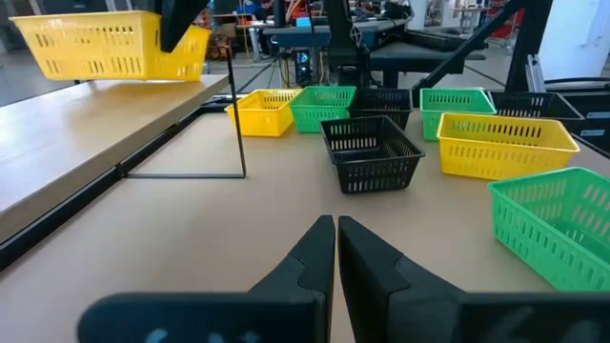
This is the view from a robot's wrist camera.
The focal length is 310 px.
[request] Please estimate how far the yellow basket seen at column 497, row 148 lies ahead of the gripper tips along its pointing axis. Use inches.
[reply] Something like 10.8 inches.
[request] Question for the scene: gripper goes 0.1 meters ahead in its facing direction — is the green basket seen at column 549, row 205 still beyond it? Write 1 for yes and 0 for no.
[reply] 1
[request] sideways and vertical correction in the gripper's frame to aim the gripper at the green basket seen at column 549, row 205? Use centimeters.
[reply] The sideways and vertical offset from the gripper's axis to the green basket seen at column 549, row 205 is 24.1 centimeters to the right and 8.4 centimeters down.
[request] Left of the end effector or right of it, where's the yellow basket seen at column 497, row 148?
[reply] Should be right.
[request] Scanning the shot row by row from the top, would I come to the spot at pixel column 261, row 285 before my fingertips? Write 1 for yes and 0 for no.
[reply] 0.
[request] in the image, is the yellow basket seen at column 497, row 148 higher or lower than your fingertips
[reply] The yellow basket seen at column 497, row 148 is higher in the image.
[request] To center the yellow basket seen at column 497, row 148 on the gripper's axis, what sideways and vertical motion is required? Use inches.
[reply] It's 8.8 inches to the right and 1.7 inches down in the gripper's frame.
